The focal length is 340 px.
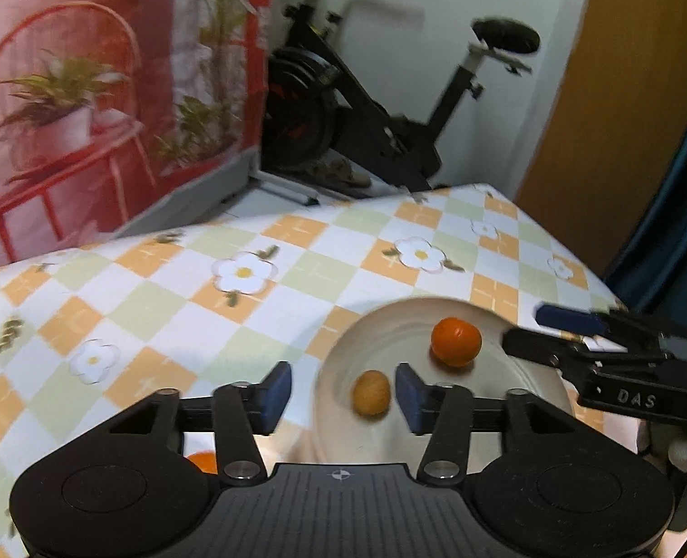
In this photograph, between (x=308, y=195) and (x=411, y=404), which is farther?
(x=308, y=195)

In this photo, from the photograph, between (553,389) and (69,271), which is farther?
(69,271)

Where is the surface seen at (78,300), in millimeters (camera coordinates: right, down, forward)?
(-245, 17, 243)

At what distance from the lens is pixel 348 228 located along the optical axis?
1.209 feet

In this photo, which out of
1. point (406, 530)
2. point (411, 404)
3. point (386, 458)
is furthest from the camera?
point (386, 458)

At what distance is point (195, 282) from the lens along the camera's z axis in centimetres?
28.1

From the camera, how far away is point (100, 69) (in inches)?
18.65

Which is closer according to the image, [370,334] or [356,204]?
[370,334]

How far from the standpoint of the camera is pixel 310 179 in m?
1.323

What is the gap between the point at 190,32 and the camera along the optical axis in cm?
63.4

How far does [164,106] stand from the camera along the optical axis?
2.305 ft

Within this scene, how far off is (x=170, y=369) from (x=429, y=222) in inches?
12.73

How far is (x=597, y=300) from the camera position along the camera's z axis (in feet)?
1.114

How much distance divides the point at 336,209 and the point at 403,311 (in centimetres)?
18.2

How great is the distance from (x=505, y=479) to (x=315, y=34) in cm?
123.0

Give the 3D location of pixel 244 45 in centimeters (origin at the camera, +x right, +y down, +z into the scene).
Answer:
(-29.9, -71.8, 82.7)

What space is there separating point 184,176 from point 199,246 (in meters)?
0.711

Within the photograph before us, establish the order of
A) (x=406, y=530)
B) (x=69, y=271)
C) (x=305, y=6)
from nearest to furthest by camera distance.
(x=406, y=530)
(x=69, y=271)
(x=305, y=6)

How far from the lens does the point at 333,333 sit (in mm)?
262

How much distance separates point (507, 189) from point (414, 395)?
135.6cm

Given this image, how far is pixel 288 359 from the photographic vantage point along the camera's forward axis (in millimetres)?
239

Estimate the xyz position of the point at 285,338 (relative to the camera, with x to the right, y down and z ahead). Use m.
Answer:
(-0.044, 0.045, 0.253)

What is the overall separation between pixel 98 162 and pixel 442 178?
123.9cm
